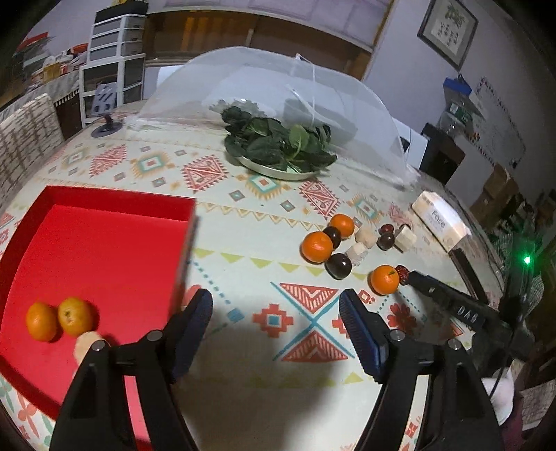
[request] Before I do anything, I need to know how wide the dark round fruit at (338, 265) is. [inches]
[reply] 1.1in
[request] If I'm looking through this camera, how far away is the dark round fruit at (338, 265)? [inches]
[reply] 8.6in
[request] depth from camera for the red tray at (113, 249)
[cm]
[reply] 17.1cm
